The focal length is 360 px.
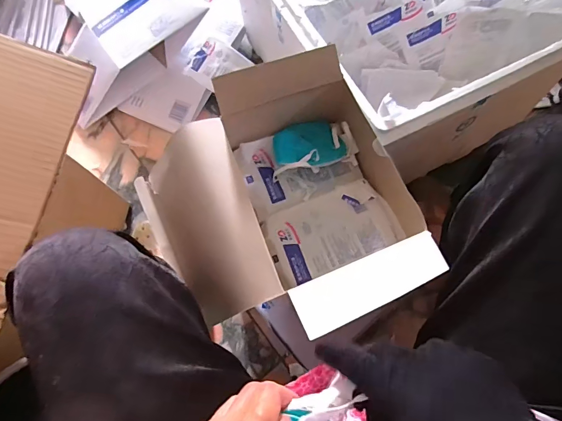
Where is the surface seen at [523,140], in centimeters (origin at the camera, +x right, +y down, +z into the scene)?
(22.0, -6.4, 31.2)

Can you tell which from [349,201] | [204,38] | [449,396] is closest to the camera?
[449,396]

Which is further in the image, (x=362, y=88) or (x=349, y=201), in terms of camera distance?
(x=362, y=88)

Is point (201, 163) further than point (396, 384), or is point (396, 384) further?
point (201, 163)

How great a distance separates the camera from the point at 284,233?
535 millimetres

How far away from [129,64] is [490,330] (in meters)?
0.914

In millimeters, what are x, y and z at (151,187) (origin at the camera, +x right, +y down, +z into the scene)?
(-202, -36, 581)

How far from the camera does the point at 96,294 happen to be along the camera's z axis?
292 mm

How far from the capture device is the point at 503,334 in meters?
0.298

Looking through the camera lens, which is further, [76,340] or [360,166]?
[360,166]

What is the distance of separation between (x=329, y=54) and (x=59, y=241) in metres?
0.375

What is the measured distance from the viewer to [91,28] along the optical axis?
90.5cm

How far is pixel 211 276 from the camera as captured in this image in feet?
1.581

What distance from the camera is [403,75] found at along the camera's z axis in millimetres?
664

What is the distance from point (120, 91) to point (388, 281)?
2.649 ft

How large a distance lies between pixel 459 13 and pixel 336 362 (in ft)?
1.973

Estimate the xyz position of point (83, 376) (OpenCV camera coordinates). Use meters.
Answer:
(-0.147, 0.125, 0.281)

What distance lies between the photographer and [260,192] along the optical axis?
54.9 centimetres

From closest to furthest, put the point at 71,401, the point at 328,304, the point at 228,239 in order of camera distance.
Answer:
the point at 71,401
the point at 328,304
the point at 228,239

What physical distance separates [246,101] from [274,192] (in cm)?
13.7

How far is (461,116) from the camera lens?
1.870ft

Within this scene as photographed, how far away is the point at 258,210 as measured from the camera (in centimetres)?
54.7
